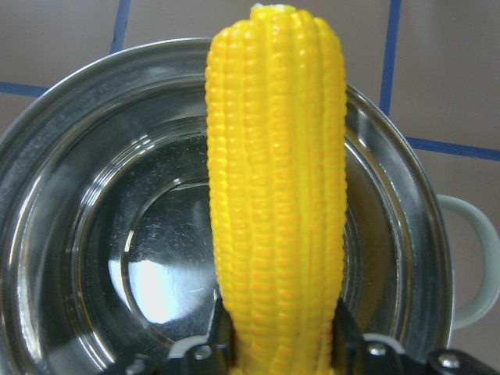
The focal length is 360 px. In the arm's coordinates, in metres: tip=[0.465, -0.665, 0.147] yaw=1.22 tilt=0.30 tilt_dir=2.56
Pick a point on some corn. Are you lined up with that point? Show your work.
Corn: pixel (275, 99)
Spot straight below the gripper: (278, 319)
Gap right in the picture: about -0.005 m
Gap up in the picture: about 0.078 m
Picture right, in the arm's axes = (cos(yaw), sin(yaw)) = (cos(1.22), sin(1.22)) = (0.344, 0.939)
Picture up, in the arm's axes = (-sin(yaw), cos(yaw)) = (-0.939, 0.344)
Move = gap right * picture right + gap up * picture up = -0.005 * (0.344, 0.939) + 0.078 * (-0.939, 0.344) = (-0.075, 0.022) m
Goal = tip + move = (0.465, -0.665) + (-0.075, 0.022) = (0.390, -0.643) m
Length of the move = sqrt((-0.075)^2 + 0.022^2) = 0.078 m
Lined up (within 0.02 m)? 0.078 >= 0.02, so no
